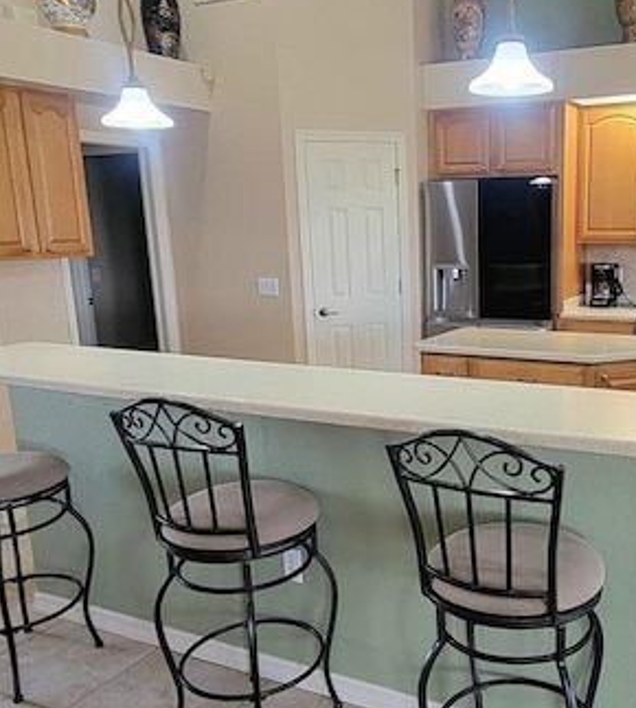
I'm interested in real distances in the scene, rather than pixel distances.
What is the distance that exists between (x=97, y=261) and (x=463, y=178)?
318cm

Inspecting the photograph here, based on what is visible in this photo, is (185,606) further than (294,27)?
No

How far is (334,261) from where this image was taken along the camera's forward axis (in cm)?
424

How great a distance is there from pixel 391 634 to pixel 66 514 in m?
1.28

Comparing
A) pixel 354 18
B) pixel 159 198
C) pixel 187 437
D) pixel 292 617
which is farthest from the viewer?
pixel 159 198

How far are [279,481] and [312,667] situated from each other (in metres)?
0.55

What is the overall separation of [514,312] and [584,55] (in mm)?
1696

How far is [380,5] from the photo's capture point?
3.76 meters

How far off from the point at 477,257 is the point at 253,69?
1893mm

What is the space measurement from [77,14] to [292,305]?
6.82 ft

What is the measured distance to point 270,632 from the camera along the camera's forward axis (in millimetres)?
2395

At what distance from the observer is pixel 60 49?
3.43 meters

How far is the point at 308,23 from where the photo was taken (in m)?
3.83

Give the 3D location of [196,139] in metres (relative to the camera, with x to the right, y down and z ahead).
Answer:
(-0.78, -1.50, 4.41)

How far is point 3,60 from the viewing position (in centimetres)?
326

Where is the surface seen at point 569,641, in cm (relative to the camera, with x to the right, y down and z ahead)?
(71, 76, 184)

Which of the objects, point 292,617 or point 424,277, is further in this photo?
point 424,277

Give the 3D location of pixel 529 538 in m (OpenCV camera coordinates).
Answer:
(0.55, 0.44, 1.65)

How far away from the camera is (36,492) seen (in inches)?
95.6

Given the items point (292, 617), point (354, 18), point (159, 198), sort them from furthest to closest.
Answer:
point (159, 198)
point (354, 18)
point (292, 617)

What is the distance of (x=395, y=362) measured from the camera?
4452 millimetres

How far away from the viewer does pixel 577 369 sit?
10.5 ft
